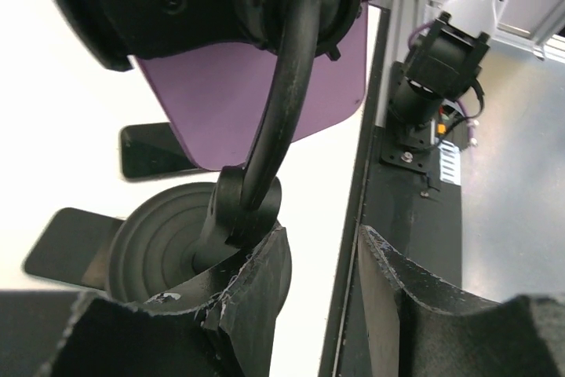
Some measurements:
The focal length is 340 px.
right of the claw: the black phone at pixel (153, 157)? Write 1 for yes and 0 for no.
0
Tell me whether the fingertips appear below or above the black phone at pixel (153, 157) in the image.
below
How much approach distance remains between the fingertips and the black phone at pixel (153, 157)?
18.9 cm
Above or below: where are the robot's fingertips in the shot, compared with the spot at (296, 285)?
above
